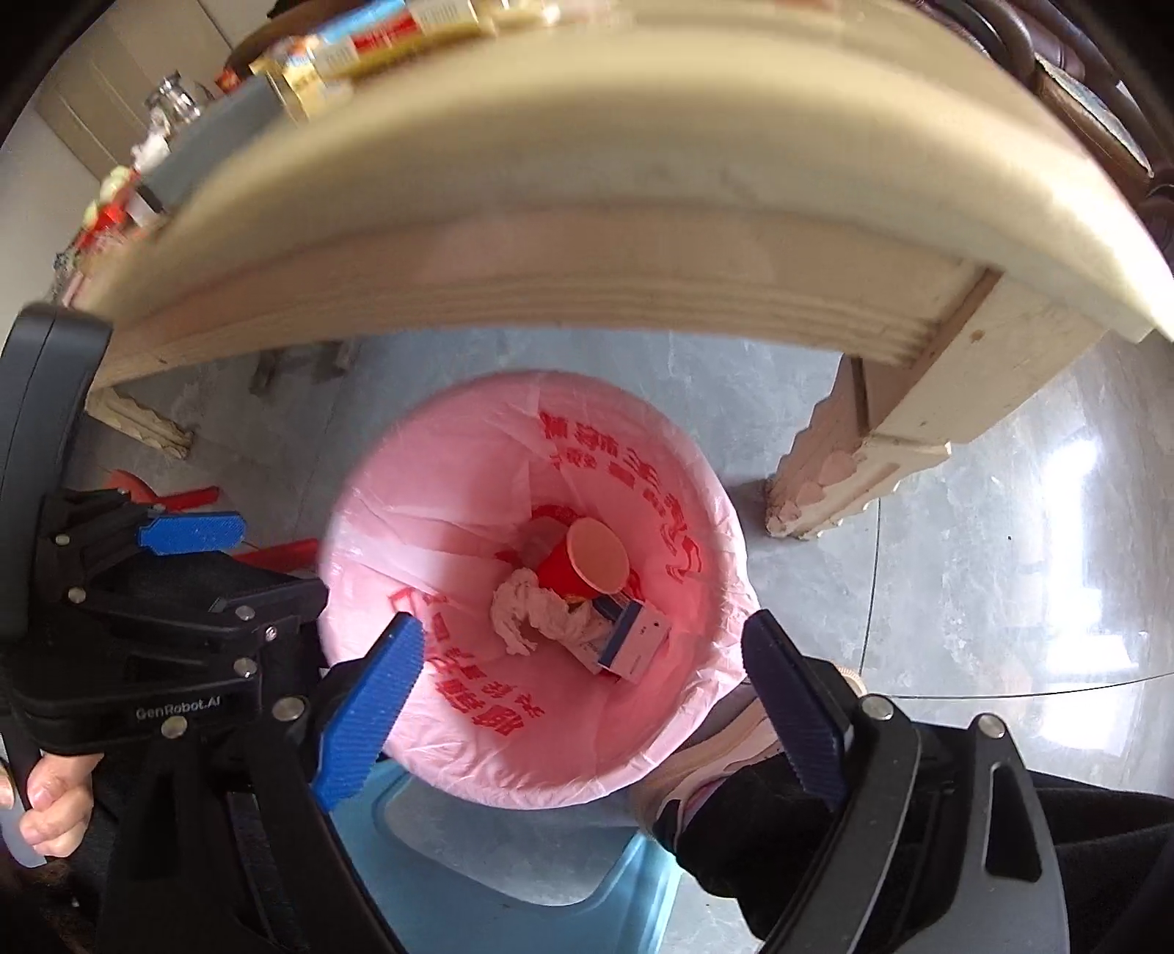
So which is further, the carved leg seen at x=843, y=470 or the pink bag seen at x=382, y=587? The pink bag.
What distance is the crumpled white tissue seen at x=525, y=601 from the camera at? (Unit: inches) About 17.5 inches.
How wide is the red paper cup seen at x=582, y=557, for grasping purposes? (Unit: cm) About 7.2 centimetres.
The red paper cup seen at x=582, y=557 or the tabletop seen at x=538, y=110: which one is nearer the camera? The tabletop.
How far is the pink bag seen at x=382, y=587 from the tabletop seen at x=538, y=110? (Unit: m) About 0.309 metres.
